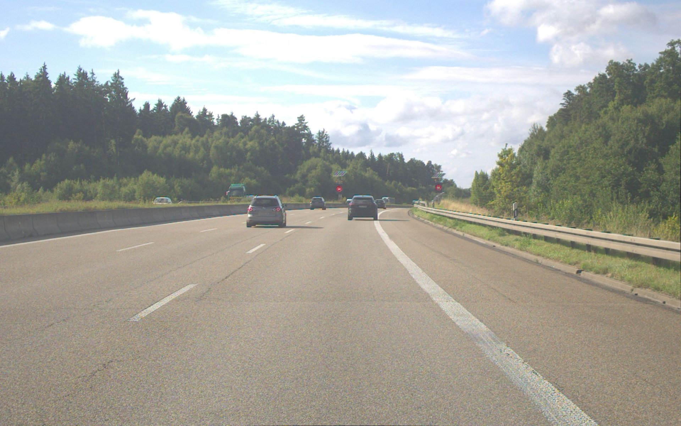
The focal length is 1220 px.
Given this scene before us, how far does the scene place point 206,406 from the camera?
8745 mm

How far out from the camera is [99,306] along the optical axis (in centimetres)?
1647

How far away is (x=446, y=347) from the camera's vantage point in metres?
12.3

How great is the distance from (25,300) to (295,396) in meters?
9.20

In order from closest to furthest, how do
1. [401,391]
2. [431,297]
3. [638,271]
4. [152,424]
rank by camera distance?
[152,424] → [401,391] → [431,297] → [638,271]

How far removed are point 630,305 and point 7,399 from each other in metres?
10.7

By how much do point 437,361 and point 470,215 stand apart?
154 ft

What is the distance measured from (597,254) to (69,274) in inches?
476

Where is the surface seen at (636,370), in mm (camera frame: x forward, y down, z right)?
(10783, 1425, 2644)

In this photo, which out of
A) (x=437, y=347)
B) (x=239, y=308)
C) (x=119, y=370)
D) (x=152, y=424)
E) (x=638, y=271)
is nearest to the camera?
(x=152, y=424)

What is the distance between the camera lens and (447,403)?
8.88 meters

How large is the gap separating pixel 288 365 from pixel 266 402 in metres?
2.04

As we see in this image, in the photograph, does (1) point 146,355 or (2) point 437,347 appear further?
(2) point 437,347

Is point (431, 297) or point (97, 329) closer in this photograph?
point (97, 329)

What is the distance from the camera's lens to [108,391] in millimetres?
9333

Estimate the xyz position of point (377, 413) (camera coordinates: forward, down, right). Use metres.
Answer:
(8.56, 1.43, 0.28)

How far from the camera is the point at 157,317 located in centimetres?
1496

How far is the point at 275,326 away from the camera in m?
14.1

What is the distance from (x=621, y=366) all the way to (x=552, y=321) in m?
3.78

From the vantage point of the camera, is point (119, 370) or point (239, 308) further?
point (239, 308)

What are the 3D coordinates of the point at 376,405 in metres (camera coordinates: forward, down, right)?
(8.87, 1.43, 0.28)

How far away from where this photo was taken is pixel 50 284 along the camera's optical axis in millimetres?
20173

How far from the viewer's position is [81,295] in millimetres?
18067
